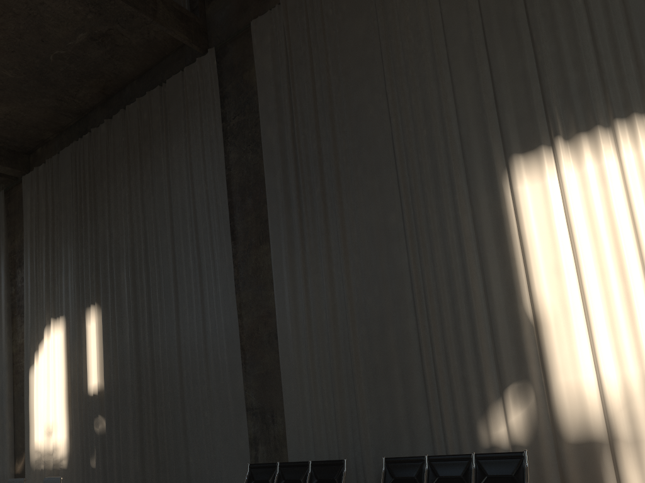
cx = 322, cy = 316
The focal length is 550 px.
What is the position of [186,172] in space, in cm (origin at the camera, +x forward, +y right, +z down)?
(1095, -270, -286)

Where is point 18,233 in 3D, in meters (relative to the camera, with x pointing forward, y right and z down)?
(15.43, -8.47, -2.31)

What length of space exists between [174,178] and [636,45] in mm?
8199

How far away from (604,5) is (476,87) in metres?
1.67

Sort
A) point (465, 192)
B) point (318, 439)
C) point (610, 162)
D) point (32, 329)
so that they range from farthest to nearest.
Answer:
point (32, 329) → point (318, 439) → point (465, 192) → point (610, 162)

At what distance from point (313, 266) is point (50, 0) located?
7027 mm

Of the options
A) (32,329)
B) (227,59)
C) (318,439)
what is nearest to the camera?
(318,439)

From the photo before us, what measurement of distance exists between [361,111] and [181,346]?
547cm

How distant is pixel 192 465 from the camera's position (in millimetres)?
10290

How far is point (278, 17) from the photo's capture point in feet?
32.0

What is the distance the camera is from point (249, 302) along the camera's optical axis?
9918 millimetres

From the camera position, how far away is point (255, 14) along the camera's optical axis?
10.4 m

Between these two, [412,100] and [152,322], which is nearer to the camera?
[412,100]

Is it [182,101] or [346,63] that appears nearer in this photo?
[346,63]

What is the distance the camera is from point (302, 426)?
8.75 metres

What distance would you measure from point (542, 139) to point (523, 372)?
115 inches

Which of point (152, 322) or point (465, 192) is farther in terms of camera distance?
point (152, 322)

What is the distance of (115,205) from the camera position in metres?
12.4

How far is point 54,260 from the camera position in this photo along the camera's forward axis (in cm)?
1384

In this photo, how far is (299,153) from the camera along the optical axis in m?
9.22

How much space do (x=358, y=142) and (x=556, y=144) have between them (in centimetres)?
299

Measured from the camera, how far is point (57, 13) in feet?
34.1

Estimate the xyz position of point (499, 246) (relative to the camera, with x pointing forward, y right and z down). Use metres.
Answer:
(7.13, 2.28, -0.90)
